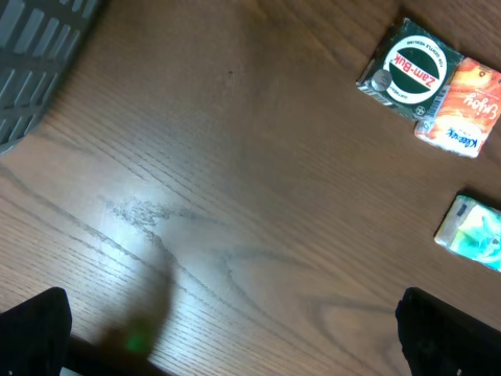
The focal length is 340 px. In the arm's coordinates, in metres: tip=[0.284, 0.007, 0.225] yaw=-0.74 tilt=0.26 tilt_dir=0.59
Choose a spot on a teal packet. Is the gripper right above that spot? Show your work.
Teal packet: pixel (482, 234)
Where the gripper would land: (215, 174)
Gap right in the image ≈ 0.253 m
Gap up in the image ≈ -0.052 m
Image right, in the arm's axes = (cos(yaw), sin(yaw)) = (cos(-0.74), sin(-0.74)) = (0.738, -0.674)
Image up, in the arm's axes = (-sin(yaw), cos(yaw)) = (0.674, 0.738)
Move = gap right * image right + gap up * image up = 0.253 * (0.738, -0.674) + (-0.052) * (0.674, 0.738) = (0.152, -0.209) m
Target = tip + move = (0.284, 0.007) + (0.152, -0.209) = (0.436, -0.202) m
Distance to move = sqrt(0.152^2 + (-0.209)^2) = 0.258 m
Lined up (within 0.02 m)? 0.258 >= 0.02, so no
